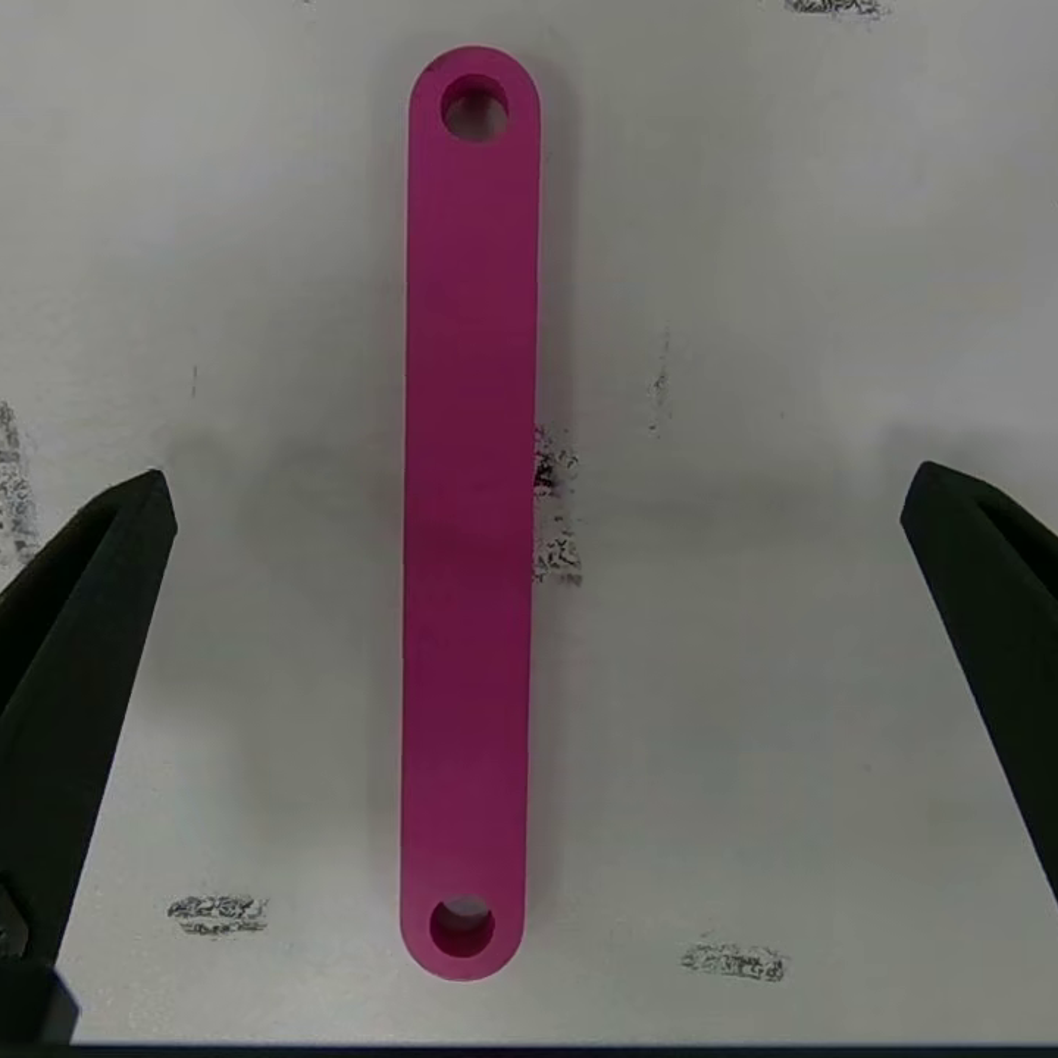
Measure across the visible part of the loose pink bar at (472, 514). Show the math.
Physical size ≈ 1.8 cm
Endpoints: (404, 513), (532, 515)
Size in the image = √((532 − 404)² + (515 − 513)²) = 128 px
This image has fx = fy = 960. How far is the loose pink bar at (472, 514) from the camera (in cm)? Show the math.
Distance = focal length × physical size ÷ size in the image = 960 × 1.8 ÷ 128 = 13.5 cm
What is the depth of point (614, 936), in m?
0.14
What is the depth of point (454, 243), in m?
0.13
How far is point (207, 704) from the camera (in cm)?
14.1
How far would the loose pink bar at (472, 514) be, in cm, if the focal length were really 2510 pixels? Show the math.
Distance = focal length × physical size ÷ size in the image = 2510 × 1.8 ÷ 128 = 35.3 cm
